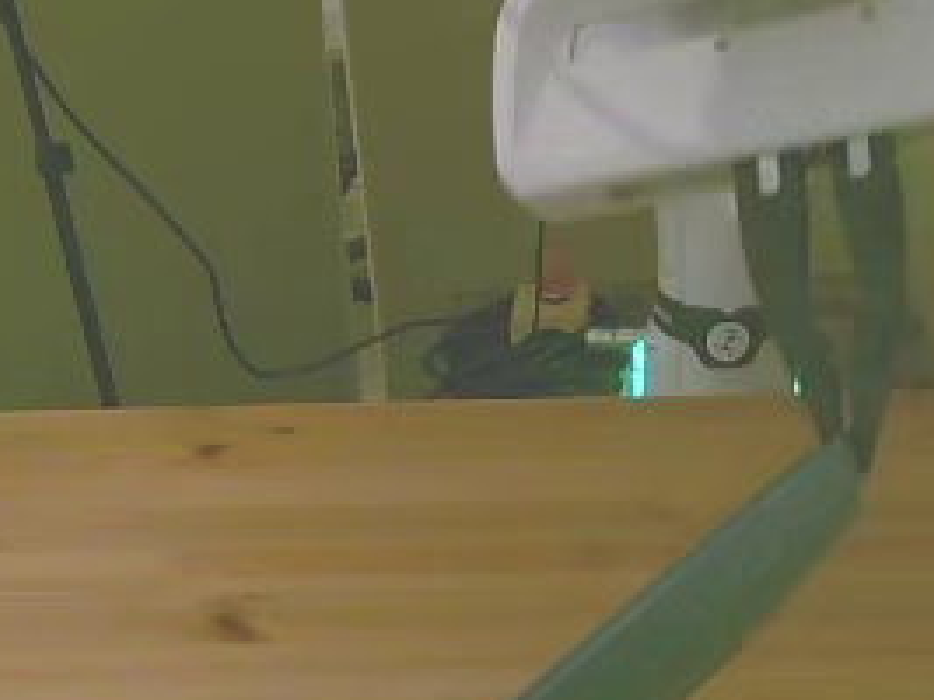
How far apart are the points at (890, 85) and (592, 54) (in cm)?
9.4
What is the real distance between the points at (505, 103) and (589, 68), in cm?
2.9
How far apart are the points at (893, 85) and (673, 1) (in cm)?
7.6
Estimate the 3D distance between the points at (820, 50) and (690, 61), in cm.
4.0
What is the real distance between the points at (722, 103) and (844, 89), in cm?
3.7
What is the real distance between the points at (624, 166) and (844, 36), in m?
0.084
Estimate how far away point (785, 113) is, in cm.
41.3
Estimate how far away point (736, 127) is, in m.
0.419
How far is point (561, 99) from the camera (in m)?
0.435
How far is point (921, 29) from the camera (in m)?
0.399
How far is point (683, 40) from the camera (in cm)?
42.3
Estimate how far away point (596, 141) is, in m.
0.430
